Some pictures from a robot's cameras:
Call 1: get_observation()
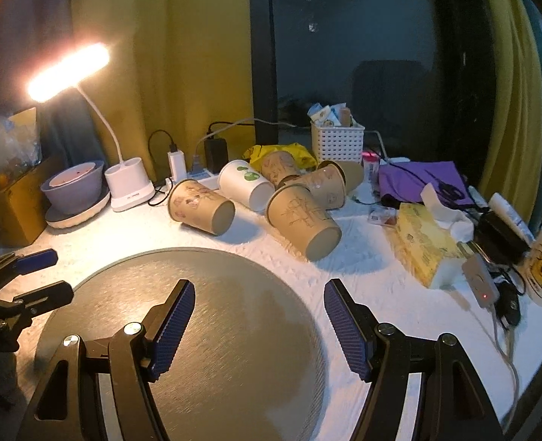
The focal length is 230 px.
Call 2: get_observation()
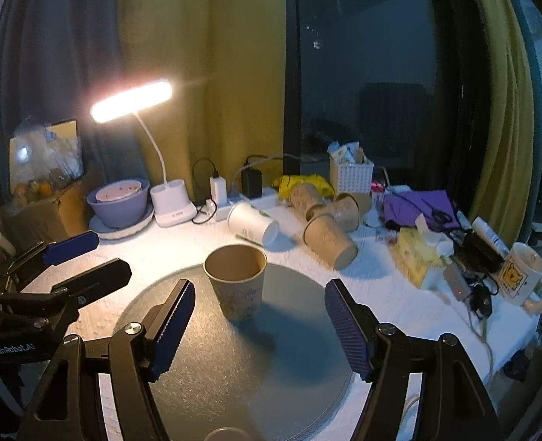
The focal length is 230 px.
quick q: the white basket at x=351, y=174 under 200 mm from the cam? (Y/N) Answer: N.
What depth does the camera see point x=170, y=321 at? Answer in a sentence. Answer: It's 80 mm away.
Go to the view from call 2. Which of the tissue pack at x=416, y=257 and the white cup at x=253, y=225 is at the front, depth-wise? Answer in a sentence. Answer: That would be the tissue pack.
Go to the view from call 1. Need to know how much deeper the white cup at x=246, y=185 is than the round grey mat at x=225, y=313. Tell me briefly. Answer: About 144 mm further away.
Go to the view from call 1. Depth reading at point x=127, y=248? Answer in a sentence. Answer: It's 301 mm away.
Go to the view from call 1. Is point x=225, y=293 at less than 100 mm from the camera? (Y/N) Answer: N.
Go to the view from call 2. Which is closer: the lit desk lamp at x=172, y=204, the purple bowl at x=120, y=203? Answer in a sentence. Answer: The purple bowl is nearer the lens.
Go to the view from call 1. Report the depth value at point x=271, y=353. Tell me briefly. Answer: Estimated at 175 mm.
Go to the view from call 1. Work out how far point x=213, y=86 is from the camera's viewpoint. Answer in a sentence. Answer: I'd estimate 393 mm.
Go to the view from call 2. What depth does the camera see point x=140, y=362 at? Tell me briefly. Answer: Estimated at 58 mm.
